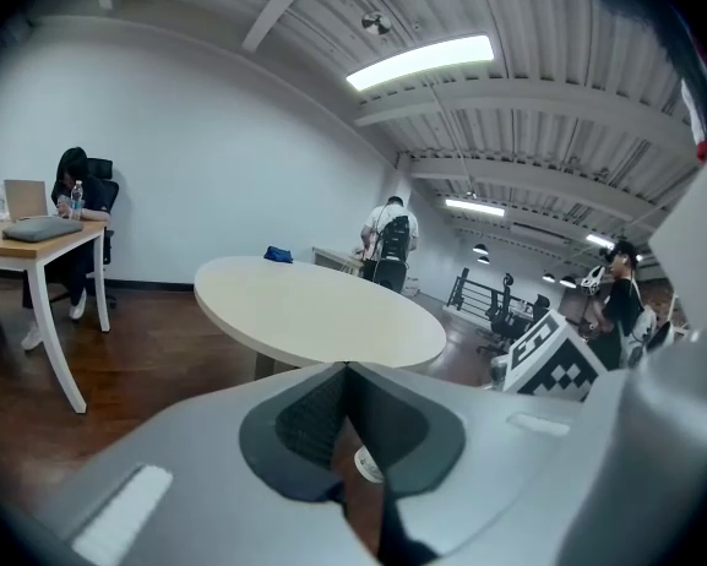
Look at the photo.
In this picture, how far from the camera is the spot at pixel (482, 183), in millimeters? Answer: around 2647 millimeters
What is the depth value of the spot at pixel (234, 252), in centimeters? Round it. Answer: around 170 centimeters
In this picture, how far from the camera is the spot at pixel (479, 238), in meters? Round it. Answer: around 4.04 meters
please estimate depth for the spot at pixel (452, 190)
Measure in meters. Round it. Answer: around 3.34 meters
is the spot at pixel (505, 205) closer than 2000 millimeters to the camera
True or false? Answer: false
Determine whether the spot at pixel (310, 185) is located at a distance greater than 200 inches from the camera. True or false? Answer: false
